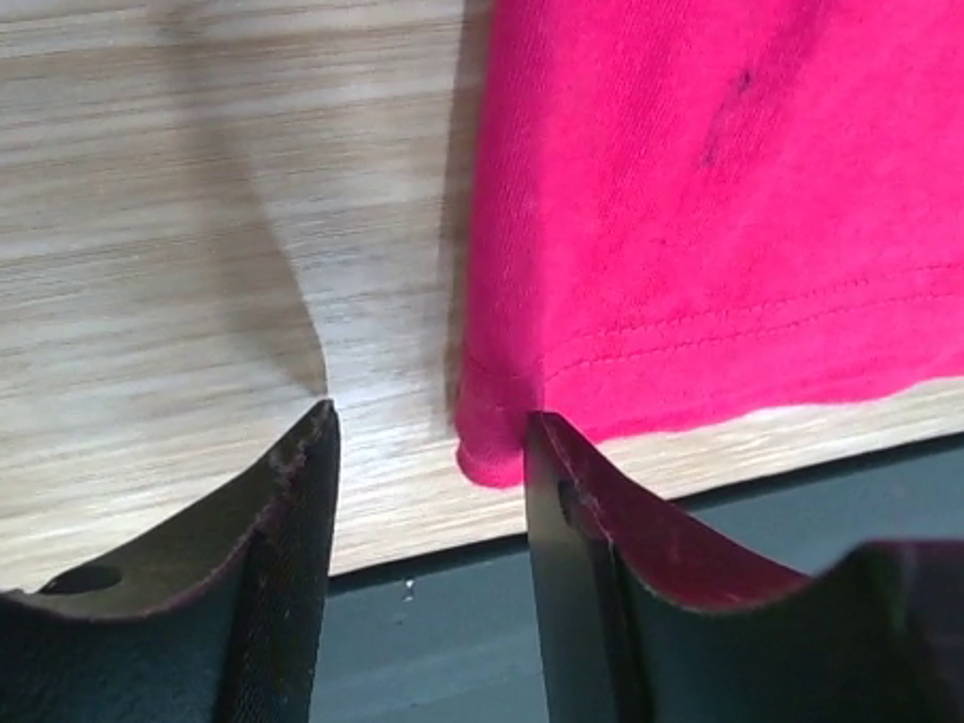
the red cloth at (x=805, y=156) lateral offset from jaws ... right 2.4 inches
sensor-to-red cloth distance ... 5.5 inches
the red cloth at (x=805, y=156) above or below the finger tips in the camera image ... above
